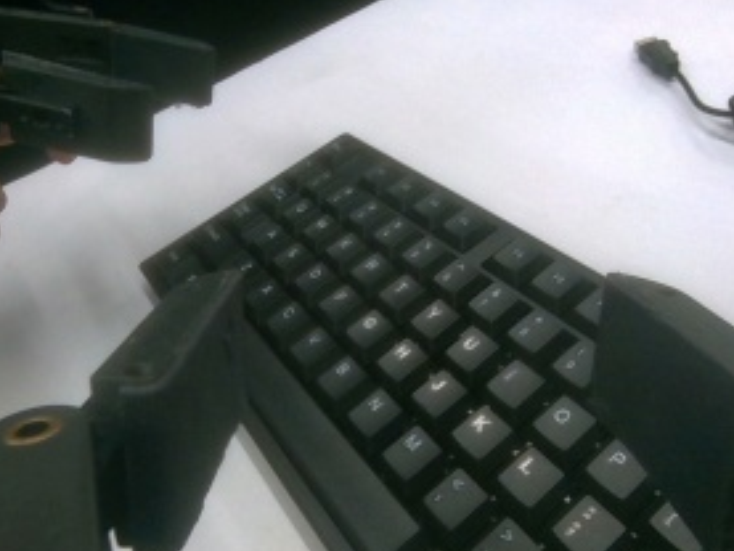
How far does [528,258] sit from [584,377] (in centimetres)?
5.3

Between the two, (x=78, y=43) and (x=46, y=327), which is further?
(x=46, y=327)

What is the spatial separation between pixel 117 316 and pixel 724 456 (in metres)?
0.260

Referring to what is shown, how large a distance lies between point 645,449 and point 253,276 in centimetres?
18.2

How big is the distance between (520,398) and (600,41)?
0.278 metres

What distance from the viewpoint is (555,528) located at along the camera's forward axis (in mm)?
146

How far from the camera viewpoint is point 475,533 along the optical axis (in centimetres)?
15.2

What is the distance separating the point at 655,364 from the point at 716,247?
6.74 inches

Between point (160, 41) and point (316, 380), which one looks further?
point (160, 41)

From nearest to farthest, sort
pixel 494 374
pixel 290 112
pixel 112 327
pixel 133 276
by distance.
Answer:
pixel 494 374 → pixel 112 327 → pixel 133 276 → pixel 290 112

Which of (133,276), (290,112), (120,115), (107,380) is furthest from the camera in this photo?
(290,112)

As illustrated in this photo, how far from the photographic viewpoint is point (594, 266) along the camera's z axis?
232mm

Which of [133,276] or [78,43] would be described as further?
[133,276]

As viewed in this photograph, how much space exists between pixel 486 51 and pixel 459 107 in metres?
0.068

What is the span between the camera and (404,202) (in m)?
0.252

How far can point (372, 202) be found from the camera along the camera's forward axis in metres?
0.255

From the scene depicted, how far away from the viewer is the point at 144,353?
2.84 inches

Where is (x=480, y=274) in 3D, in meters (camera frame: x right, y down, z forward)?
(0.042, -0.001, 0.212)

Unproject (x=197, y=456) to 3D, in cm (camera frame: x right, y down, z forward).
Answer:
(-2.2, 2.4, 7.6)

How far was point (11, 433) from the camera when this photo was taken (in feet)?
0.205

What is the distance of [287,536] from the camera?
18.3cm

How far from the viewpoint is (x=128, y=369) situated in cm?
6.9

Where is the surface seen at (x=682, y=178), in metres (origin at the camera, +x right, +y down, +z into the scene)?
(0.141, -0.043, 0.255)
